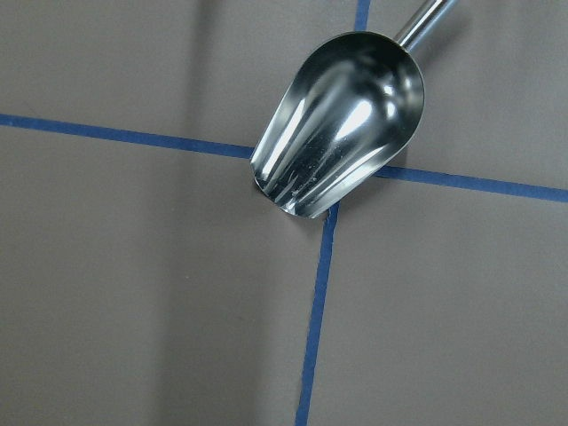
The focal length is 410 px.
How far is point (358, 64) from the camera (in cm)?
30.6
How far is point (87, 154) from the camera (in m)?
0.35
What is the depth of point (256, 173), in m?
0.33
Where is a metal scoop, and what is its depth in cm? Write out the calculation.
Pixel: (348, 113)
Edge pixels: (303, 65), (414, 132)
Apparent size = √((414 − 303)² + (132 − 65)²) = 130 px
Real size ≈ 9.5 cm
Distance from the camera = focal length × real size / apparent size = 410 × 9.5 / 130 = 30.0 cm
